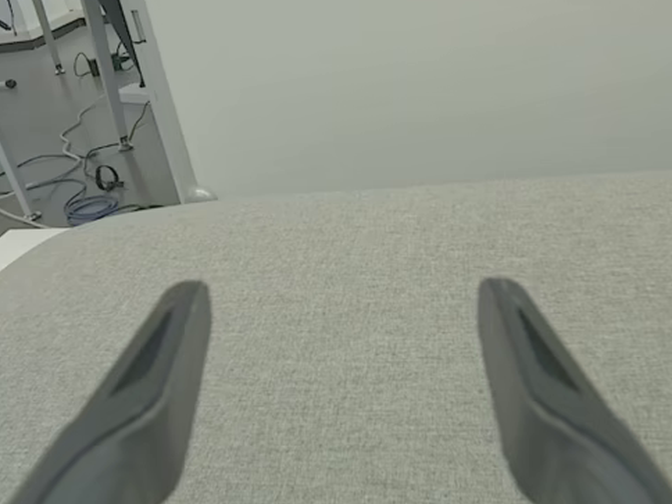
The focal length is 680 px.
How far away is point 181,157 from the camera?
826 millimetres

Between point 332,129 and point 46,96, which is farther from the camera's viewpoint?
point 46,96

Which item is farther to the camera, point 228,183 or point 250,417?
point 228,183

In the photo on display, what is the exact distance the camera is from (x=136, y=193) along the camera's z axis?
61.65 inches

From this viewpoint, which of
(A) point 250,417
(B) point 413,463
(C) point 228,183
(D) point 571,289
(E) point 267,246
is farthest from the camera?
(C) point 228,183

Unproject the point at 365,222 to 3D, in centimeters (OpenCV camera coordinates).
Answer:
(2.0, -1.9, 44.3)

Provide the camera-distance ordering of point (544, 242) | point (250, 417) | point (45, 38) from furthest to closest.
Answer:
point (45, 38) > point (544, 242) > point (250, 417)

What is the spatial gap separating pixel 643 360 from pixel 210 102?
59.7 centimetres

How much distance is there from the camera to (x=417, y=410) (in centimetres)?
28.8

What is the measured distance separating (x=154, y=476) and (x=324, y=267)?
12.57 inches

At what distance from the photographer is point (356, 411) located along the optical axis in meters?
0.294

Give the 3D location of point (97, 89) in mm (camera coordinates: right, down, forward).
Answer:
(-845, -580, 2386)

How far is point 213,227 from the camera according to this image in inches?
19.13

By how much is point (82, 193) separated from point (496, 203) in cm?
137.3

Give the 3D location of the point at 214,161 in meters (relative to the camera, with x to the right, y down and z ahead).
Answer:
(-0.147, -0.110, 0.820)

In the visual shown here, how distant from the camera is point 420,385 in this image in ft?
0.987

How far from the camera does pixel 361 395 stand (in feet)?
0.992

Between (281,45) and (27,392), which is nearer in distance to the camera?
(27,392)

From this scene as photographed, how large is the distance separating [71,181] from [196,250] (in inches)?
53.89

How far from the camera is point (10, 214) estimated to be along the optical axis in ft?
4.983

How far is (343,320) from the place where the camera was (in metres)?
0.351

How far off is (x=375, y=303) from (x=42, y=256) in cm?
29.2

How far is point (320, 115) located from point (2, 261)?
0.523m
